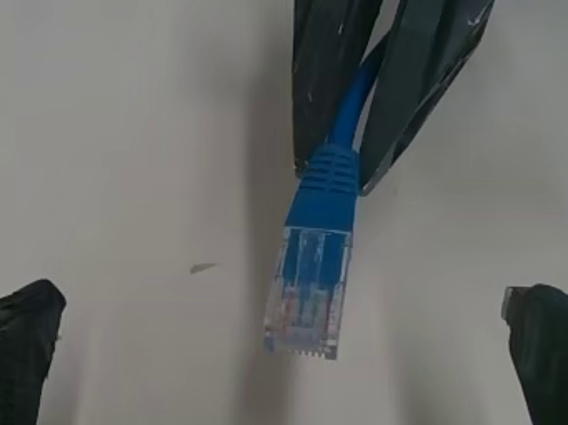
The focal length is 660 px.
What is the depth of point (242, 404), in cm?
14.2
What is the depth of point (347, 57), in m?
0.120
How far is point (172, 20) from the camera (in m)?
0.229
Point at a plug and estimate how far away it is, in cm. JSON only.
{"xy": [305, 289], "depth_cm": 10.8}
